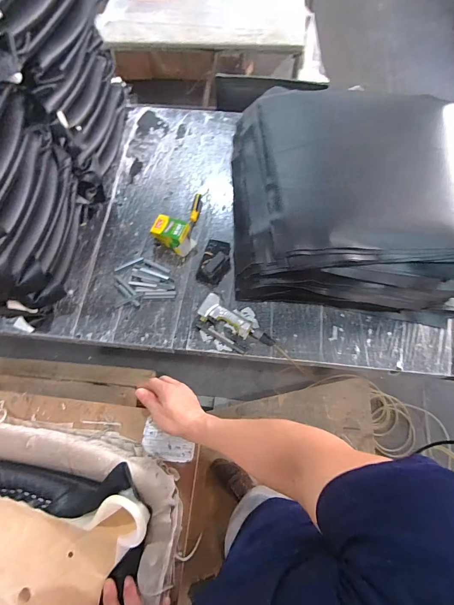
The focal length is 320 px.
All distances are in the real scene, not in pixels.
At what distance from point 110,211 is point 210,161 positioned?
1.451 feet

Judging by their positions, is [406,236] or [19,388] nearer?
[406,236]

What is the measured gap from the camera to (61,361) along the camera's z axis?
1.706m

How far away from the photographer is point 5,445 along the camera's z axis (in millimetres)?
548

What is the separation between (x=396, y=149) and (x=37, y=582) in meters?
1.160

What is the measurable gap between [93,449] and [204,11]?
263.2 centimetres

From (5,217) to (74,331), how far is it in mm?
393

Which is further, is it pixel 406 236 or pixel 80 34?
pixel 80 34

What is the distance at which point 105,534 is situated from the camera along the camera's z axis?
50.3cm

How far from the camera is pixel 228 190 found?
1202 millimetres

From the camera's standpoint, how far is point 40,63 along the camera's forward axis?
85.2cm

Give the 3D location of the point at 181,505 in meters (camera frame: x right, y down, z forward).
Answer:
(-0.080, 0.362, 0.569)

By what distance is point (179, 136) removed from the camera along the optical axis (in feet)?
4.355

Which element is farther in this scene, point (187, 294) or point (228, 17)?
point (228, 17)

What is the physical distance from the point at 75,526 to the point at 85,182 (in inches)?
42.95

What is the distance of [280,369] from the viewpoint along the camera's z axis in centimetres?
158.6

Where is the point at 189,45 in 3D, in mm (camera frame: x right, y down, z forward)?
(-217, -1472, 1832)

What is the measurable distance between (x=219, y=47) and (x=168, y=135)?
2.993ft

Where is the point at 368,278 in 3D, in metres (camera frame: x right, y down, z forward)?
(0.366, -0.063, 0.831)

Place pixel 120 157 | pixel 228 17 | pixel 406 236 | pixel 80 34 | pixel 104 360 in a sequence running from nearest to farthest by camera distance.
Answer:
pixel 406 236, pixel 80 34, pixel 120 157, pixel 104 360, pixel 228 17

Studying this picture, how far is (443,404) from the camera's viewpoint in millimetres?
1601

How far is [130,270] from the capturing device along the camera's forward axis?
1095 mm

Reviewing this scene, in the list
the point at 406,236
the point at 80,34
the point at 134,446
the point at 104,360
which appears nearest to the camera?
the point at 134,446
